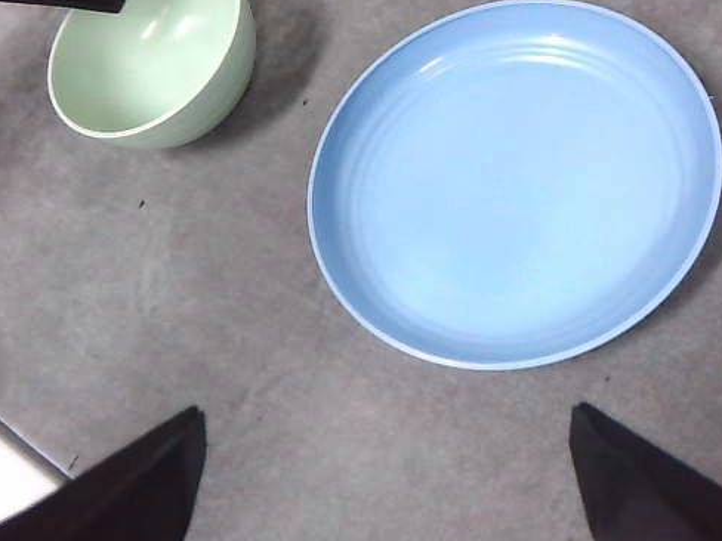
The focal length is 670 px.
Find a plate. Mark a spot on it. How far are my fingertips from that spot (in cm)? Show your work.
Where the fingertips would meet: pixel (391, 427), depth ≈ 12.3 cm
Plate: pixel (515, 181), depth ≈ 34.6 cm
Ahead = object depth - fingertip depth = 34.6 - 12.3 = 22.3 cm
Right of the fingertips ≈ 6.6 cm
Down from the fingertips ≈ -7.4 cm
Distance = √(ahead² + right² + down²) = √(22.3² + 6.6² + (-7.4)²) = 24.4 cm
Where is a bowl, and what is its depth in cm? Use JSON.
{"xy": [153, 46], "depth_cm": 45.4}
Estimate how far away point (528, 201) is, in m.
0.340
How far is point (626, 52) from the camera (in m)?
0.339
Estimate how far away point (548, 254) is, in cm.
32.6
